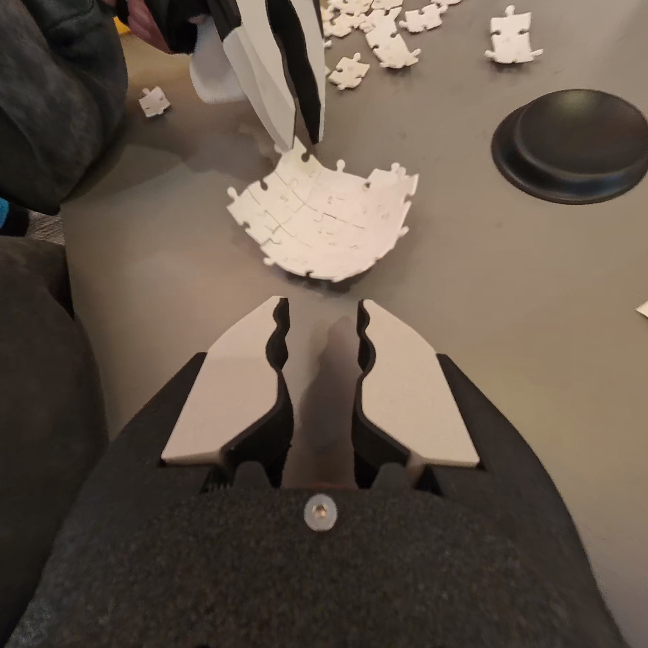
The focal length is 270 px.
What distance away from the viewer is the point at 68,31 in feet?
0.599

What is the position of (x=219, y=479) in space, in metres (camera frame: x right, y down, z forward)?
(-0.024, 0.036, 0.062)

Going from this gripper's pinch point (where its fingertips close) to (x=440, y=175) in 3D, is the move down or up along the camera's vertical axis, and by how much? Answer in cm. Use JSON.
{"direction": "up", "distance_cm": 9.4}

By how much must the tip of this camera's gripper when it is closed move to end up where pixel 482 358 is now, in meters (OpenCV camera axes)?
(0.088, 0.029, 0.007)

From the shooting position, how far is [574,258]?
0.523ft

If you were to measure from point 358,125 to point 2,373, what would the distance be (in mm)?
270

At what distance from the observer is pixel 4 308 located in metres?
0.145

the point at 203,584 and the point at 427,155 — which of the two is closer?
the point at 203,584

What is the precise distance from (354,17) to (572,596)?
0.387 m

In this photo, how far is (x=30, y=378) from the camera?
138mm

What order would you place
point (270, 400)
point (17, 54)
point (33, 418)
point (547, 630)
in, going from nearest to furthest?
point (547, 630)
point (270, 400)
point (33, 418)
point (17, 54)

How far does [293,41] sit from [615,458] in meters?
0.286

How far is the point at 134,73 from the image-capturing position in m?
0.278

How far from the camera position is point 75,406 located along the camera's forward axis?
0.492 ft

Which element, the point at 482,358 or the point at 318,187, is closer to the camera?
the point at 482,358

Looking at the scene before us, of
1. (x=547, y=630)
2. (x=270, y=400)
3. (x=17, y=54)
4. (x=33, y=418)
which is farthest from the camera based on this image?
(x=17, y=54)

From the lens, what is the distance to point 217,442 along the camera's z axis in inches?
2.53

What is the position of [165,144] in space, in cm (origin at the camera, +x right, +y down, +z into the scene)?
(-13.9, -15.8, 24.0)

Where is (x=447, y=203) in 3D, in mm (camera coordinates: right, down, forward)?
(83, -81, 183)

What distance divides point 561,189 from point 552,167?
15 mm

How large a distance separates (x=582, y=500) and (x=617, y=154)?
194 millimetres

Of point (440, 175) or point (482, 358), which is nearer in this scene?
point (482, 358)

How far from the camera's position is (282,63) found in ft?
0.488

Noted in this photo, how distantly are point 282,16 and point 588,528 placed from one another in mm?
309

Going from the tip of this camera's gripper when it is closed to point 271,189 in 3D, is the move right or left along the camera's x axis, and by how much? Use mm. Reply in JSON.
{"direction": "left", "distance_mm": 33}

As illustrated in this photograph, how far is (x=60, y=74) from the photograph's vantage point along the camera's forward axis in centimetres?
18.9

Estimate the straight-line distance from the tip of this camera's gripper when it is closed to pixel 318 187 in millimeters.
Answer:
90
